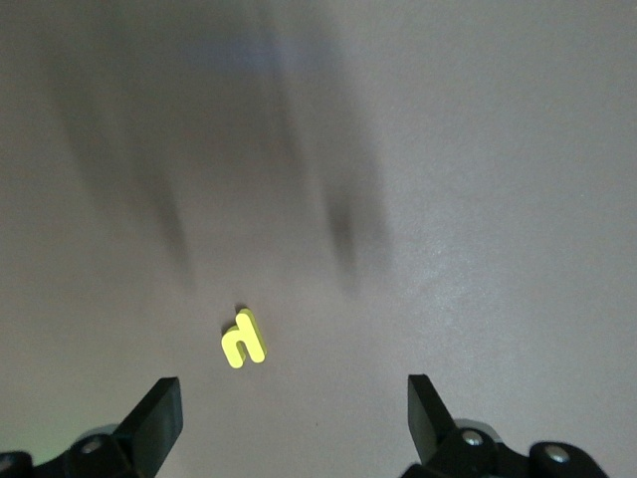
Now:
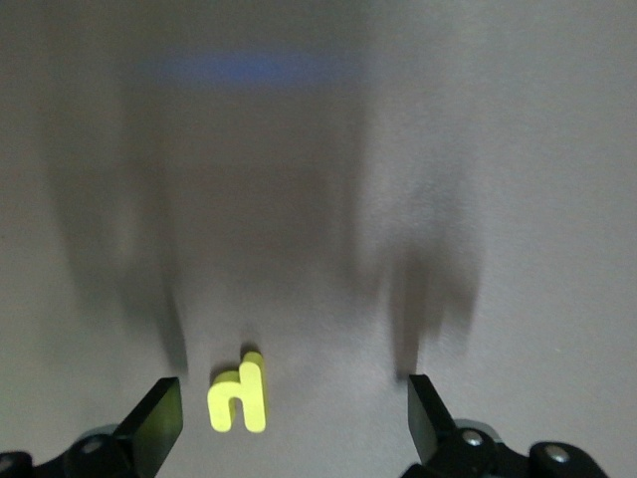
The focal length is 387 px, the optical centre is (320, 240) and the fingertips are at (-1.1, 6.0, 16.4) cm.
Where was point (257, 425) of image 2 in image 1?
[259, 357]
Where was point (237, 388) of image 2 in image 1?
[239, 334]
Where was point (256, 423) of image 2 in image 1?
[258, 356]
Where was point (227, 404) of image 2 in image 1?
[235, 347]
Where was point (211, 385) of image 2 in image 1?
[223, 335]
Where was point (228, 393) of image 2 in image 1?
[234, 339]
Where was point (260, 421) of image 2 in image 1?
[260, 354]
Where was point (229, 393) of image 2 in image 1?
[235, 338]
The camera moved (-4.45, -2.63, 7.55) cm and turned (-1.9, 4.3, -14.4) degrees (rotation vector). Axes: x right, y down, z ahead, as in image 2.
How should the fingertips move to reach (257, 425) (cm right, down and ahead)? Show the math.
In image 1: (259, 357)
Lens distortion: small
With the camera's turn undone = (259, 357) rotated by (1.9, -4.3, 14.4) degrees = (204, 323)
Shift in y = 323 - 425 = -102 px
Pixels from centre = 323 - 240 = 83 px
Depth = (focal length * move down - pixels from centre * move ahead) / shift = (387 * (-2.63) - 83 * 7.55) / (-102) = (-1017.81 - 626.65) / (-102) = -1644.46 / (-102) = 16.1 cm
Right of the camera = (x - centre x) * depth / focal length = (257 - 320) * 16.1 / 387 = -2.6 cm
Down from the camera = (y - centre y) * depth / focal length = (425 - 240) * 16.1 / 387 = 7.7 cm
Offset = (right, down, depth) - fingertips = (-2.6, 7.7, 16.1) - (-1.1, 6.0, 16.4) = (-1.5, 1.7, -0.3) cm
Would the fingertips close on that exact spot? maybe
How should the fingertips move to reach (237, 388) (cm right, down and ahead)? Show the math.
In image 1: (239, 334)
Lens distortion: small
With the camera's turn undone = (239, 334) rotated by (1.9, -4.3, 14.4) degrees = (189, 295)
Shift in y = 295 - 388 = -93 px
Pixels from centre = 295 - 240 = 55 px
Depth = (focal length * move down - pixels from centre * move ahead) / shift = (387 * (-2.63) - 55 * 7.55) / (-93) = (-1017.81 - 415.25) / (-93) = -1433.06 / (-93) = 15.4 cm
Right of the camera = (x - centre x) * depth / focal length = (237 - 320) * 15.4 / 387 = -3.3 cm
Down from the camera = (y - centre y) * depth / focal length = (388 - 240) * 15.4 / 387 = 5.9 cm
Offset = (right, down, depth) - fingertips = (-3.3, 5.9, 15.4) - (-1.1, 6.0, 16.4) = (-2.2, -0.1, -1.0) cm
Would the fingertips close on that exact spot? maybe
